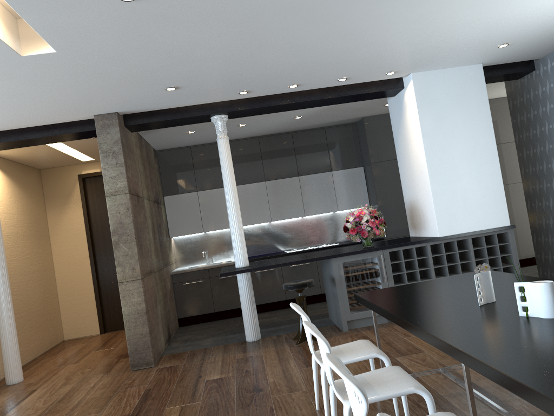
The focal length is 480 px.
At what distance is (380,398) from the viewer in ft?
8.08

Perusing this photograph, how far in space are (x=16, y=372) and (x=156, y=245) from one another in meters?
2.29

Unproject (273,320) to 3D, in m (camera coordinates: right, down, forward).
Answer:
(-0.05, 1.68, 7.13)

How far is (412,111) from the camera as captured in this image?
610cm

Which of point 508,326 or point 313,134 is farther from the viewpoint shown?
point 313,134

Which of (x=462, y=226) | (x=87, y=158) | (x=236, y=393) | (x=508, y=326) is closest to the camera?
(x=508, y=326)

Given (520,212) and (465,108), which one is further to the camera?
(520,212)

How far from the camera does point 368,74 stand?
18.8 ft

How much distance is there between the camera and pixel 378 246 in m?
6.00

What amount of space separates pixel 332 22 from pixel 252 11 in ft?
2.59

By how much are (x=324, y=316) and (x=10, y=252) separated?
15.0ft

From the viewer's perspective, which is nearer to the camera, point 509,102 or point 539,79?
point 539,79

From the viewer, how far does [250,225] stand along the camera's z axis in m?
8.40

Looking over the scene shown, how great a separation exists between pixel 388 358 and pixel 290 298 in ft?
15.9

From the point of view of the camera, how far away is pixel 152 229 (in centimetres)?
679

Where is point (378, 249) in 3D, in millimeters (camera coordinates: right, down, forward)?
(1236, 508, 5813)

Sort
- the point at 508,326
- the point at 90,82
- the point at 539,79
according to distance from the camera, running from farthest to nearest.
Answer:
the point at 539,79 > the point at 90,82 > the point at 508,326

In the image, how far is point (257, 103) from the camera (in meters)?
6.07

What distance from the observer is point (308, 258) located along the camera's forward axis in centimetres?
578

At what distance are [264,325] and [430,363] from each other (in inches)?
123

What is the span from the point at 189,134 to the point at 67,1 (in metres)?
4.39

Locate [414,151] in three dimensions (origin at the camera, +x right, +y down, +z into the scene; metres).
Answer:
(1.79, -0.73, 6.23)

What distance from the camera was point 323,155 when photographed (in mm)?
8542
